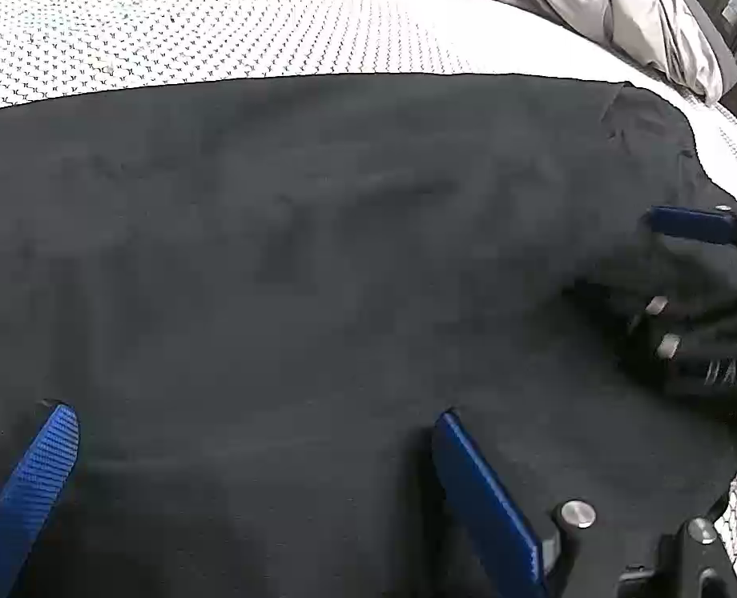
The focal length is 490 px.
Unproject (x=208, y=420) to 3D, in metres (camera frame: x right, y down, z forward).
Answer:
(-0.042, 0.033, 0.127)

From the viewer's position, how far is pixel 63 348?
12.4 cm

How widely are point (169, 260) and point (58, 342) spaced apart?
1.78 inches

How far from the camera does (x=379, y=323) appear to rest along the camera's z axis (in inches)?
6.54

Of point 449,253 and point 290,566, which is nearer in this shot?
point 290,566

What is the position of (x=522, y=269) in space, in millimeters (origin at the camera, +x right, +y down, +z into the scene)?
(68, -12, 209)

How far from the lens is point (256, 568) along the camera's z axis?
0.12 m

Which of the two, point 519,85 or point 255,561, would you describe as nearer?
point 255,561

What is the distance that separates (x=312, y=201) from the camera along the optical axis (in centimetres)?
18.6

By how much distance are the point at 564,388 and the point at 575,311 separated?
0.04m

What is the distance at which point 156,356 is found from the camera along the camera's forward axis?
0.13 meters

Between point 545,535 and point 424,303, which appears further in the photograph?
point 424,303

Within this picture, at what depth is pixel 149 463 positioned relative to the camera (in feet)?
0.41

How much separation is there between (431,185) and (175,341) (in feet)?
0.43

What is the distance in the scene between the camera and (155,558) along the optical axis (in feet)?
0.36

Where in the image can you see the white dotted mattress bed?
(107,20)

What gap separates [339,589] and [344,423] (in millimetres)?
52

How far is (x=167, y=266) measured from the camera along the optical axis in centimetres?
15.0
